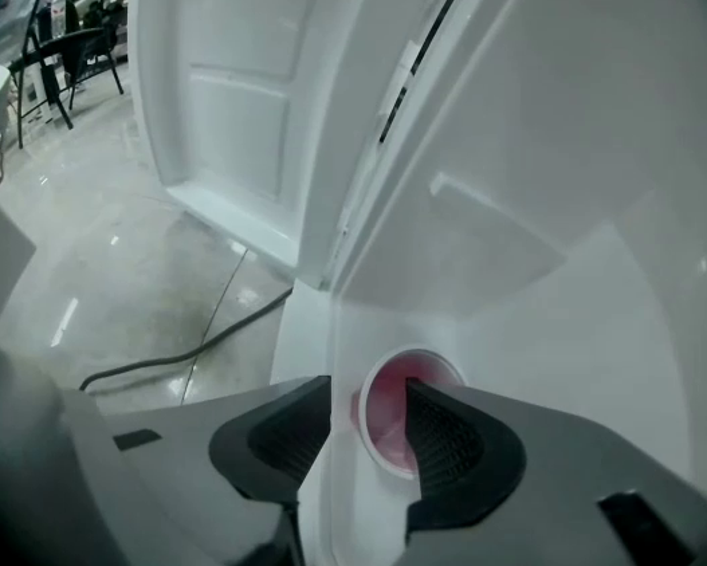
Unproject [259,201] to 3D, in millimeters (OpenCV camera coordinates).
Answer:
(-104, -88, 206)

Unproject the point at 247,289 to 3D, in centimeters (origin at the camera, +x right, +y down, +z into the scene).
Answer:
(-14.5, 0.9, 26.5)

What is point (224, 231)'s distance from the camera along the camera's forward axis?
0.757ft

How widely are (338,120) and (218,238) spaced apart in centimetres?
28.6

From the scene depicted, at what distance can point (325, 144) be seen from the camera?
95mm

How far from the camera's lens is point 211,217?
0.736 feet

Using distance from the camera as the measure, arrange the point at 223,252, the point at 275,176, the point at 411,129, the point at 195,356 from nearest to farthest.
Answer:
the point at 411,129
the point at 275,176
the point at 195,356
the point at 223,252

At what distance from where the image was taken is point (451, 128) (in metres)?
0.064

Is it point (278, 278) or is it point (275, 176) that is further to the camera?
point (278, 278)

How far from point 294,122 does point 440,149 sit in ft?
0.374

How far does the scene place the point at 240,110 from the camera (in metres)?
0.131

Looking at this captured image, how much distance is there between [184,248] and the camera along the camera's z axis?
0.857ft

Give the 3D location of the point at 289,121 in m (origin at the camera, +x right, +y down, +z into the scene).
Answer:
(-0.051, -0.120, 0.125)

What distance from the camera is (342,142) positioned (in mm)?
90

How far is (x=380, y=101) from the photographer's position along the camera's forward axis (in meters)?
0.070

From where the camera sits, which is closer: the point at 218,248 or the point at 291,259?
the point at 291,259

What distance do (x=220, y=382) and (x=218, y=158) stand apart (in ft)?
0.830

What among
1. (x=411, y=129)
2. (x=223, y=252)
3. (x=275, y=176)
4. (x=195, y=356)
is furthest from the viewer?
(x=223, y=252)

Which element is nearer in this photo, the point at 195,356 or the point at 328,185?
the point at 328,185

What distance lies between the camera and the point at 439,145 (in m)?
0.072

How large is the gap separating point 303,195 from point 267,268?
147mm

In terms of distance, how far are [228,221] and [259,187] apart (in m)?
0.072

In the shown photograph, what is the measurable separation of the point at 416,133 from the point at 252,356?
26.8 cm
